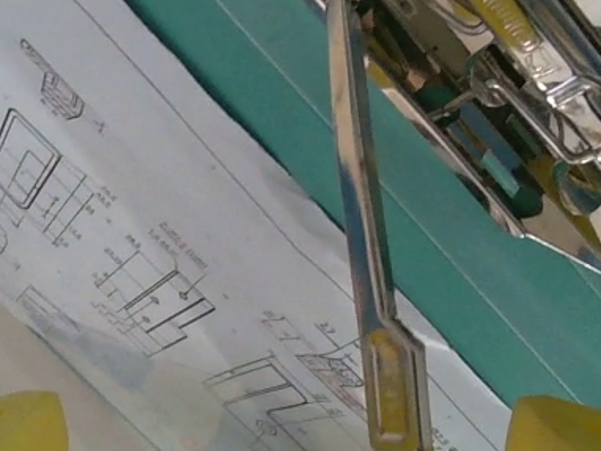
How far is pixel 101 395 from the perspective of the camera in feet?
0.99

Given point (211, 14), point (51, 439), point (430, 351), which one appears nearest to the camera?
point (51, 439)

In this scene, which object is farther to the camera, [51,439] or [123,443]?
[123,443]

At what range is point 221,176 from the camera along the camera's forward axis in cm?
14.6

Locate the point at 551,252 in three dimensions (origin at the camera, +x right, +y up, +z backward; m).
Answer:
(0.045, -0.005, -0.112)

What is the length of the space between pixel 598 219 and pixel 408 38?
0.04 metres

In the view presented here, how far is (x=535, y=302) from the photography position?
0.398 ft

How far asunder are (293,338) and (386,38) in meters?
0.10

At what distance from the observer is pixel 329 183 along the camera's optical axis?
0.13 m

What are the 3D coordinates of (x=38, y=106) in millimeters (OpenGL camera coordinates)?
(-72, 33, -166)

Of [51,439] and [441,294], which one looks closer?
[51,439]

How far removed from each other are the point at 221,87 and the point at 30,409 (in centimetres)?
7.3

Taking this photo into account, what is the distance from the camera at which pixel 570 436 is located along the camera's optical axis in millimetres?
79

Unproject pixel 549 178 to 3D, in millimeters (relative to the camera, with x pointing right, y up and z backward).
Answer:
(39, 7, -98)

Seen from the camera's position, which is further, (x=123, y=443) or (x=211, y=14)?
(x=123, y=443)

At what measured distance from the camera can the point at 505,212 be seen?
10.3 centimetres

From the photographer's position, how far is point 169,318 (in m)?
0.21

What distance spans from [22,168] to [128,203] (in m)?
0.05

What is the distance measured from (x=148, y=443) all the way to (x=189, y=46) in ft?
0.80

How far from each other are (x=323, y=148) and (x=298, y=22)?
26 millimetres

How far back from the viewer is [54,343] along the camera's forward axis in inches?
11.38

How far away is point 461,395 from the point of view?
15.2 cm

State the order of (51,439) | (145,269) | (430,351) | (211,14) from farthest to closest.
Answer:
(145,269), (430,351), (211,14), (51,439)
